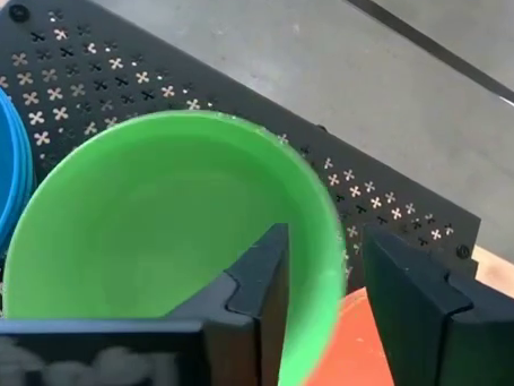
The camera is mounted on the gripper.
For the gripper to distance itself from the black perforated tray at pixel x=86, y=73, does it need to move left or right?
right

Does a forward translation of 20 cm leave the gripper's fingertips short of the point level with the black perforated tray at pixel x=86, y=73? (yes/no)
No.

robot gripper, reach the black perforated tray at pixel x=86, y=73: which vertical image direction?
up

